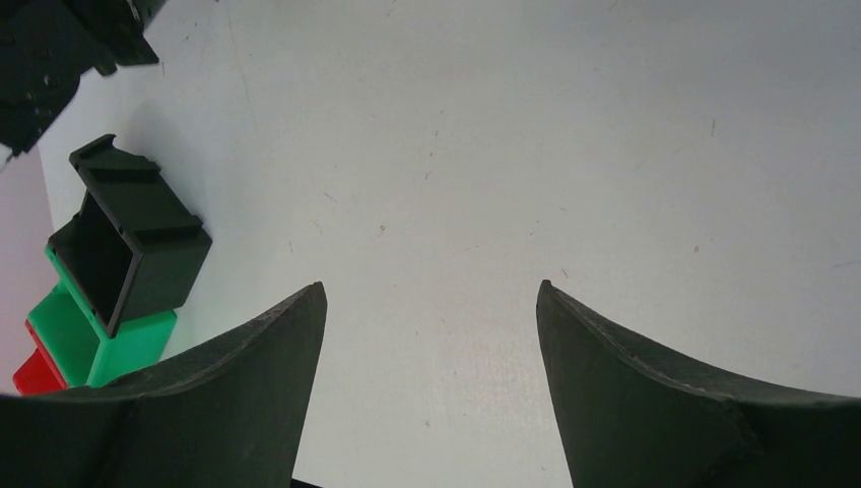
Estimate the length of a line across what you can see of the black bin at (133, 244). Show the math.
Actual size: about 17.8 cm
Edges: (72, 154), (174, 307)
Size in the image = sqrt((174 - 72)^2 + (307 - 154)^2) = 184 px
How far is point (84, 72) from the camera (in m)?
0.235
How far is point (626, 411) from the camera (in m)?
0.081
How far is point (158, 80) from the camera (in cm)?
46.5
